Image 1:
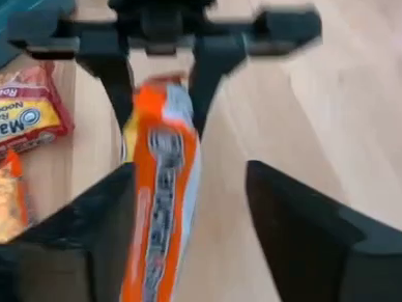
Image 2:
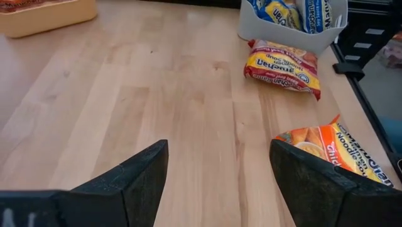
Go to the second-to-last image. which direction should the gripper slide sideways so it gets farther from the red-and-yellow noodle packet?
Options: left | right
right
